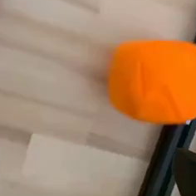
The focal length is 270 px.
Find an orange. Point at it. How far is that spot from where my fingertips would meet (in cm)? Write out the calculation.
Where the fingertips would meet: at (90, 157), depth: about 10.9 cm
Orange: at (160, 80), depth: about 17.4 cm
Forward = object depth - fingertip depth = 17.4 - 10.9 = 6.5 cm
Right of the fingertips: about 5.2 cm
Down from the fingertips: about -3.9 cm
Distance = sqrt(forward^2 + right^2 + down^2) = sqrt(6.5^2 + 5.2^2 + (-3.9)^2) = 9.2 cm
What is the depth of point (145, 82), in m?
0.177
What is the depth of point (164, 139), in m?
0.252
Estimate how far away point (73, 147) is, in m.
0.246
